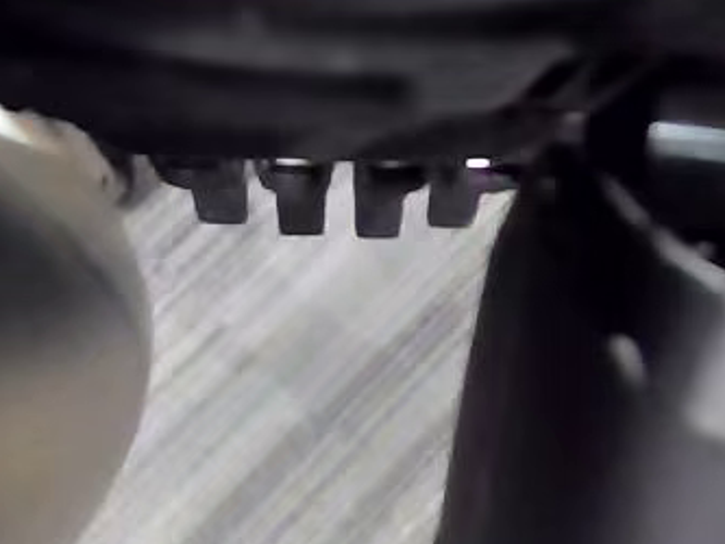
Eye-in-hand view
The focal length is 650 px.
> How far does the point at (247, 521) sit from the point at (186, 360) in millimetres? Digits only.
174
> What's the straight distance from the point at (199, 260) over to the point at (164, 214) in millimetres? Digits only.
52
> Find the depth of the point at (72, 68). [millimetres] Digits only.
54
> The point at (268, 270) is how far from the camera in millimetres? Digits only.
618
